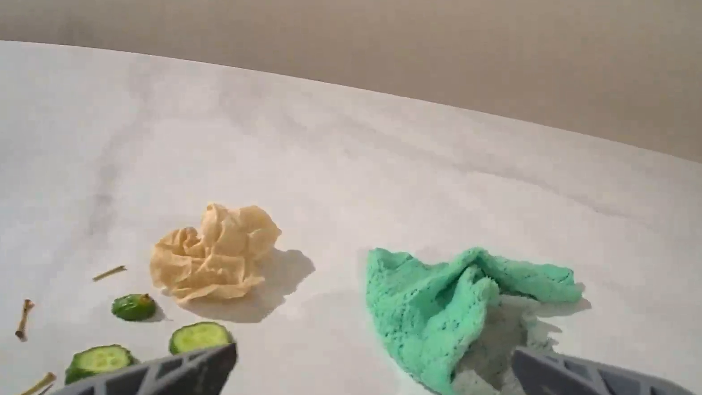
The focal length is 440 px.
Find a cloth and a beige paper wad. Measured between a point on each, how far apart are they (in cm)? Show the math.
Cloth: at (441, 312), depth ~ 23.7 cm
Beige paper wad: at (213, 254), depth ~ 23.4 cm
Gap in the image plane ~ 12.8 cm
Depth gap = 23.7 - 23.4 = 0.3 cm
Distance = sqrt(gap in the image plane**2 + depth gap**2) = sqrt(12.8**2 + 0.3**2) = 12.8 cm
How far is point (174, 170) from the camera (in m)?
0.370
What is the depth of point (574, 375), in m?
0.086
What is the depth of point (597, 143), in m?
0.720
